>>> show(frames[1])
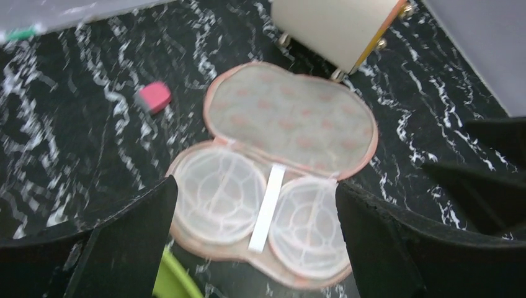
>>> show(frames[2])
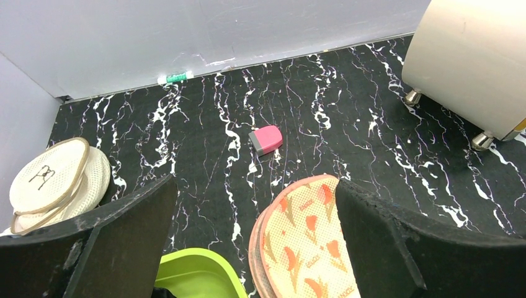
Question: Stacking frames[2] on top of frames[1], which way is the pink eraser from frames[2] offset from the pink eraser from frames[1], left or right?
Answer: right

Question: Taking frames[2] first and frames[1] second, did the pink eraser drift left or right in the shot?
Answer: left

